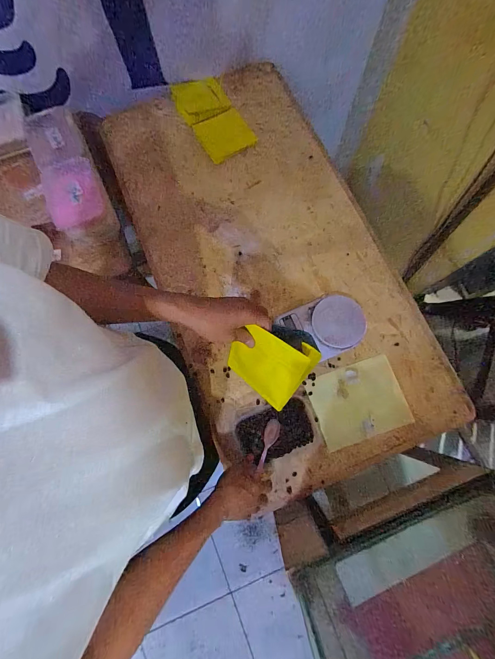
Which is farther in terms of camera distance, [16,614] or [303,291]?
[303,291]

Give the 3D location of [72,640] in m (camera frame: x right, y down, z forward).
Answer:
(-0.115, 0.204, 0.186)

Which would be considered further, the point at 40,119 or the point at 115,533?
the point at 40,119

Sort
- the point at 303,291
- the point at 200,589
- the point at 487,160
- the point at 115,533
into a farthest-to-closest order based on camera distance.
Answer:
the point at 200,589
the point at 487,160
the point at 303,291
the point at 115,533

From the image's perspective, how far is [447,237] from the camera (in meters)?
0.979

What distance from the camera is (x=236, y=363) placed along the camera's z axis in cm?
53.3

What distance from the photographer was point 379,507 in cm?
52.6

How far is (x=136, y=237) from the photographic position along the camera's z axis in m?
0.760

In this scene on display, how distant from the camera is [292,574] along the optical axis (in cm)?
46.5

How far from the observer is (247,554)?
48.50 inches

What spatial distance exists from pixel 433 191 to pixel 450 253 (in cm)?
22.0

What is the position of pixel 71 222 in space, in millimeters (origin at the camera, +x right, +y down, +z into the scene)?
(-429, -260, 691)

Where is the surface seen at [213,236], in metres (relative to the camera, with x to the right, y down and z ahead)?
(-0.090, -0.246, 0.748)

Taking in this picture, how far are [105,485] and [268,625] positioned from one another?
1.475 meters

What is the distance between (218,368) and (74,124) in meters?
0.750

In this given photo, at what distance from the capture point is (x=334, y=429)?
0.643 meters

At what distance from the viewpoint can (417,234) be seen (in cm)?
104.6

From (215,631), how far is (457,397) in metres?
1.421

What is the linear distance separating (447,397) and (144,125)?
1.080m

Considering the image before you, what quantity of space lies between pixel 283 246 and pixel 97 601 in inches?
28.16

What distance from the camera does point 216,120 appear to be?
83.6 centimetres

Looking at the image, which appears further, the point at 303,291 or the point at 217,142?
the point at 217,142

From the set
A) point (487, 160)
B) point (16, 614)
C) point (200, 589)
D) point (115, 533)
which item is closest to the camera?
point (16, 614)
